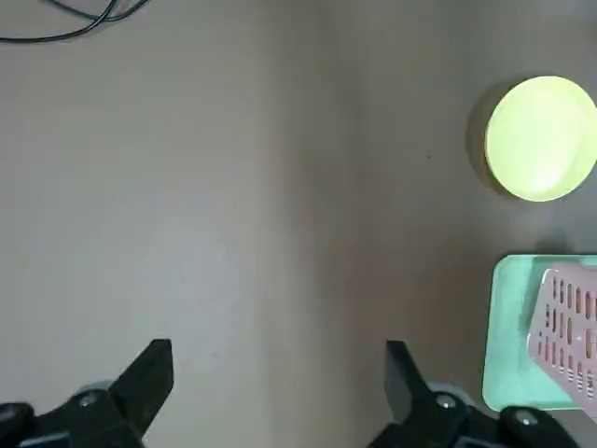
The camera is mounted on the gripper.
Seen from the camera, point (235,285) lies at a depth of 54.6 centimeters.
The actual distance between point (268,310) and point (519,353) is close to 42.3 centimeters.
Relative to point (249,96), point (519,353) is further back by 7.9 centimeters.
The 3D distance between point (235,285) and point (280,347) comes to 12.1 centimeters.
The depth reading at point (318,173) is 53.7 centimeters.
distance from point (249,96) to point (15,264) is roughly 41.4 centimeters
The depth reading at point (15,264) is 51.5 centimeters.
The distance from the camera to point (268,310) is 55.4 centimeters.
